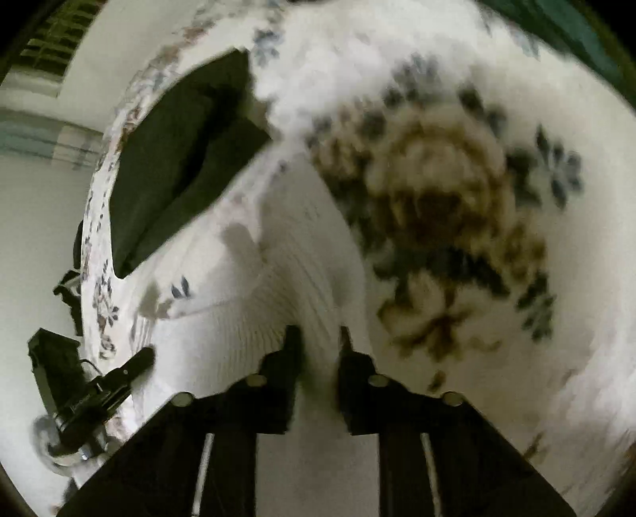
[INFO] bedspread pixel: column 457, row 199
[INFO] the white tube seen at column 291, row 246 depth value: White tube not visible
